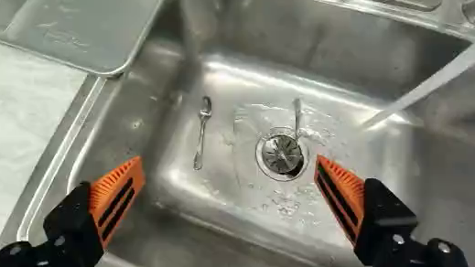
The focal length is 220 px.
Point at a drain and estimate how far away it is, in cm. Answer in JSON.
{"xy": [280, 153], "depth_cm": 46.5}
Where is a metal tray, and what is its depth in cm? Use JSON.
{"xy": [79, 6], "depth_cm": 31.7}
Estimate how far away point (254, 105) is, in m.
0.48
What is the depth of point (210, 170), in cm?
45.3
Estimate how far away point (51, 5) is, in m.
0.32
